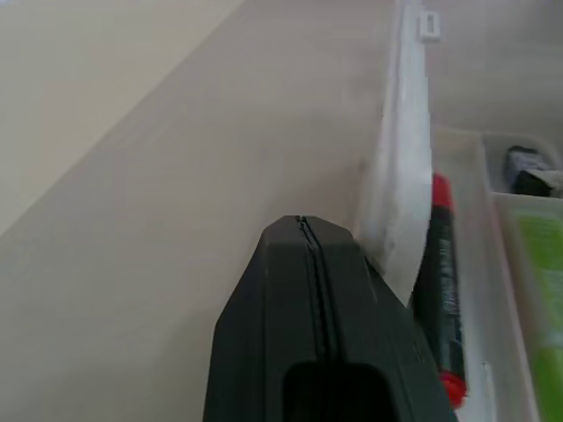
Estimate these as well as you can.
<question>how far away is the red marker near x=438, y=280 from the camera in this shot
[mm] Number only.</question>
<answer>166</answer>
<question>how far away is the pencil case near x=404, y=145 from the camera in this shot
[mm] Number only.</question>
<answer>87</answer>
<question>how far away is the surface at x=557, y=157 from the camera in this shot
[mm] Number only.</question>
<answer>253</answer>
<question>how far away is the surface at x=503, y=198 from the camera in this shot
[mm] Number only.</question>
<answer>207</answer>
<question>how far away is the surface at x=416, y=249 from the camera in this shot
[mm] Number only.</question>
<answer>82</answer>
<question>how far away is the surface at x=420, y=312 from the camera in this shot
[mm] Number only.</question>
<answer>158</answer>
